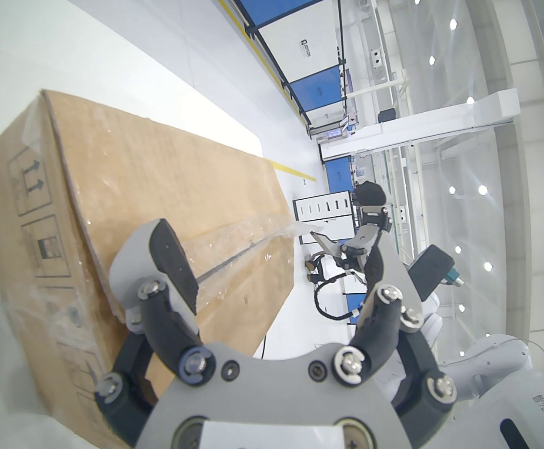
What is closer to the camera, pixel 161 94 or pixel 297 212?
pixel 161 94

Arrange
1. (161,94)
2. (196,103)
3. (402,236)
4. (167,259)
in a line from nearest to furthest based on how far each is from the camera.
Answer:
(167,259)
(161,94)
(196,103)
(402,236)

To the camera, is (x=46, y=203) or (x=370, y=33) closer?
(x=46, y=203)

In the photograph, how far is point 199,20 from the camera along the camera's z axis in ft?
5.024

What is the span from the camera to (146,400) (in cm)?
7.0

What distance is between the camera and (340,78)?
354.3 cm

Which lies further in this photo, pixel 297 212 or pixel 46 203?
pixel 297 212

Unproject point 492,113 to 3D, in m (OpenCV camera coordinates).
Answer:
(4.632, -2.330, 3.843)

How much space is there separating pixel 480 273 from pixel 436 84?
16.512ft

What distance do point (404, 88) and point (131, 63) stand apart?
7.171 meters

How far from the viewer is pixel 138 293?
83 millimetres

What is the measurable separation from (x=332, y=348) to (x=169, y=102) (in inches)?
18.20

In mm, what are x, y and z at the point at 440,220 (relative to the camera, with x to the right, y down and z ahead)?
(4999, -121, 5931)

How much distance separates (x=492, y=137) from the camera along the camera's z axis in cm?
427.8

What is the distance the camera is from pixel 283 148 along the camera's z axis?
3200 mm

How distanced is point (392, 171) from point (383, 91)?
2.319 meters

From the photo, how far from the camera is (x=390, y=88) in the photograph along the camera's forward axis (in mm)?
5526

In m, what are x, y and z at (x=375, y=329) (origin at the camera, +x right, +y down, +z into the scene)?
(0.036, 0.036, 0.070)

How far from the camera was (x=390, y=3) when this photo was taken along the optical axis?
464.5 cm

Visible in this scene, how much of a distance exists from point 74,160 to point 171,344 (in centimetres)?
10.3

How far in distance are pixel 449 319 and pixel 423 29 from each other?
816.9 centimetres

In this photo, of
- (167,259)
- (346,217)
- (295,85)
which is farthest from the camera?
(295,85)

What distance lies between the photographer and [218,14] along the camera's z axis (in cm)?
180.7
